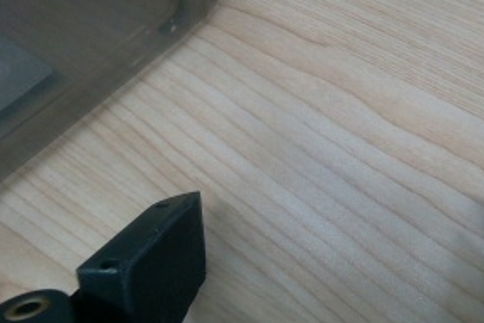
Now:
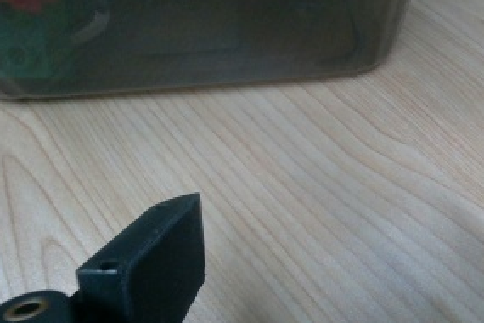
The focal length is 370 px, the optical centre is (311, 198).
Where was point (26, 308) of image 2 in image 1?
on the gripper
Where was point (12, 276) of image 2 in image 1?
out of view
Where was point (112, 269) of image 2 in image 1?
on the gripper
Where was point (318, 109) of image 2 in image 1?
out of view
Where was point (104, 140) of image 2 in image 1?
out of view
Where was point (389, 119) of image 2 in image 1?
out of view
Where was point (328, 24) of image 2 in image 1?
out of view
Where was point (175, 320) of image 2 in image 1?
on the gripper
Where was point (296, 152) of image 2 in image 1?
out of view
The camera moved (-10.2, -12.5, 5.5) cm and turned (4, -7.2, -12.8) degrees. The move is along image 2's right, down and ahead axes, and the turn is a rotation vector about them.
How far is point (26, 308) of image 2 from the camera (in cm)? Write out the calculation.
In image 1: it moves with the camera, so can't triangulate
Depth by eye: about 6.0 cm
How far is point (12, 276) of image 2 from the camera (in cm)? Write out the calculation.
In image 1: out of view, so can't triangulate
Depth by eye: about 12.3 cm
